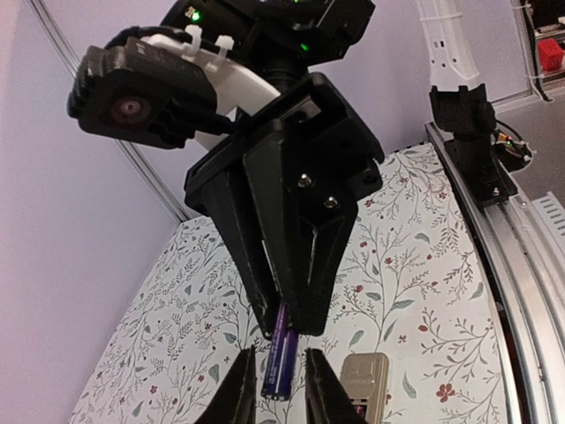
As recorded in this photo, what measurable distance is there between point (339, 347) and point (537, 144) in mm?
460

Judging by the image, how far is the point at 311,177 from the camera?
13.2 cm

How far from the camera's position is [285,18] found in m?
0.179

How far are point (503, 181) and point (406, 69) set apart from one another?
1.060 feet

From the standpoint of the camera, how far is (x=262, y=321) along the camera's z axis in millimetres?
112

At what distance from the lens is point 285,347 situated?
0.325ft

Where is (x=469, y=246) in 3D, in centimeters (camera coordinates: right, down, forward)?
(24.0, 5.0, 33.0)

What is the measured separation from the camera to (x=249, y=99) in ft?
0.460

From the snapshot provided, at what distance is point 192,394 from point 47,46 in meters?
0.900

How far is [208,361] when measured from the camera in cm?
39.5

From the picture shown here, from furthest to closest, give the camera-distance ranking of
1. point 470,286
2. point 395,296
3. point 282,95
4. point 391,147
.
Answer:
point 391,147
point 395,296
point 470,286
point 282,95

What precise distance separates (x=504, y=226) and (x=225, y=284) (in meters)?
0.455

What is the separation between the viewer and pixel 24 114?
50.7cm

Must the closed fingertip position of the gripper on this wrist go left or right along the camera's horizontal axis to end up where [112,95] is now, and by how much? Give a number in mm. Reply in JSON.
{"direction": "left", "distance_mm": 57}

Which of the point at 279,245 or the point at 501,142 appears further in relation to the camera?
the point at 501,142

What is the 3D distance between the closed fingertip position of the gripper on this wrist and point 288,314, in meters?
0.019

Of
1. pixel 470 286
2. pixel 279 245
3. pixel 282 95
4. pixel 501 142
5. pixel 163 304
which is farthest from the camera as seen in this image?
pixel 163 304

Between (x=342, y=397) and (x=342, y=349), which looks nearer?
(x=342, y=397)

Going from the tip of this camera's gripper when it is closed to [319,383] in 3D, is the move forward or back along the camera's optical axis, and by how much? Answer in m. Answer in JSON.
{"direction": "back", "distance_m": 0.024}

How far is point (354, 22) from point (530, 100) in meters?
0.567

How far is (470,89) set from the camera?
0.319 meters

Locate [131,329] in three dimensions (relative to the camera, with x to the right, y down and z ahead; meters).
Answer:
(-0.314, 0.257, 0.553)

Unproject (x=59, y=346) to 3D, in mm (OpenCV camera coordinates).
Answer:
(-455, 287, 462)

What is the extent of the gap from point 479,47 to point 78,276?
101.0 centimetres

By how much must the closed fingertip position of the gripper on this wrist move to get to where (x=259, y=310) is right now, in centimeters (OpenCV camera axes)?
(-0.9, -1.1, 2.1)

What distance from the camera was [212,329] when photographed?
447mm

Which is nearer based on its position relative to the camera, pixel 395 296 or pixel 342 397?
pixel 342 397
